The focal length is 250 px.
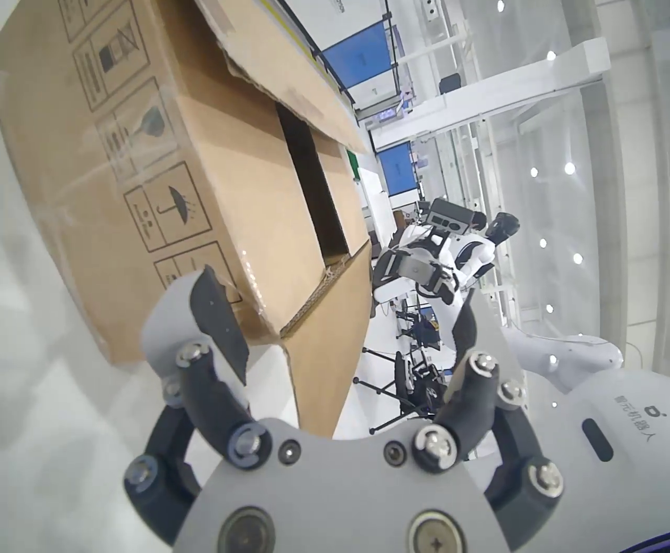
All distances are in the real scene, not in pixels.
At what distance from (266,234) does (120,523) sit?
249 mm

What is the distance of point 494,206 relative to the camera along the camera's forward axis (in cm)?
533.7

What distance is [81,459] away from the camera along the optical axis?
0.522 ft

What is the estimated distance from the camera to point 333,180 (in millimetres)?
286

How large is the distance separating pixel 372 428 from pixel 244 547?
8.909 ft

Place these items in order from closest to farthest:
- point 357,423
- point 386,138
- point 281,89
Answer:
1. point 281,89
2. point 357,423
3. point 386,138

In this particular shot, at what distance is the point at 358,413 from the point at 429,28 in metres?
6.047

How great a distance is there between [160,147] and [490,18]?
6333 mm

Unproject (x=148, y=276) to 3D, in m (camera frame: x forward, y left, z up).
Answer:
(0.140, 0.112, 0.000)

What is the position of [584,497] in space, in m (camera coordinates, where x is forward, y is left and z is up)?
(0.273, -0.309, -0.283)

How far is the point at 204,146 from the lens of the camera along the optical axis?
11.5 cm

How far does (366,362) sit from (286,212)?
272.2 cm

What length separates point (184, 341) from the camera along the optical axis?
0.250 ft

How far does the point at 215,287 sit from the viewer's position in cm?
10.5

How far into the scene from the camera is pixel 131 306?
0.150m

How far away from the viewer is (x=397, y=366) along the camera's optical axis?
244.3 centimetres

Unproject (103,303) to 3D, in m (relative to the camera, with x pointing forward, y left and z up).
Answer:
(0.159, 0.160, -0.019)

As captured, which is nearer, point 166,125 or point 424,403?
point 166,125

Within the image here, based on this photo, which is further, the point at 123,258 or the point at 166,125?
the point at 123,258

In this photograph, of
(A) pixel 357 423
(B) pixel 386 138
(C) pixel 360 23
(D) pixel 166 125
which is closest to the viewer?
(D) pixel 166 125

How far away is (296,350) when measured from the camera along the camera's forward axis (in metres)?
0.141

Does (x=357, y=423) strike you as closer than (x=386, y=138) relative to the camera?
Yes

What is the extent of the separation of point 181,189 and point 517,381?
0.161m
